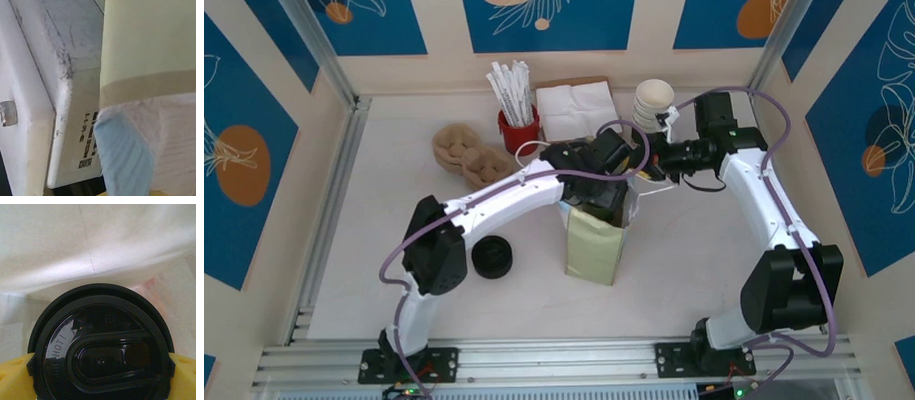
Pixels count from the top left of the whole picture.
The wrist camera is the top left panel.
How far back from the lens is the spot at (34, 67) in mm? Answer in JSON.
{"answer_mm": 81}
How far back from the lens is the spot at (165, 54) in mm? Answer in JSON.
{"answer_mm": 81}
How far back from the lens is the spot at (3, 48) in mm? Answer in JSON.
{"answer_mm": 86}
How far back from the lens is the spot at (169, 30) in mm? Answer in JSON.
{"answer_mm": 86}
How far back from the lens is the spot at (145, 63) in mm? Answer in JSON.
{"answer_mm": 79}
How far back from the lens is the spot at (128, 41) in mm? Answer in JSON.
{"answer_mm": 81}
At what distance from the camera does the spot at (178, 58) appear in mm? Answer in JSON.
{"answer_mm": 82}
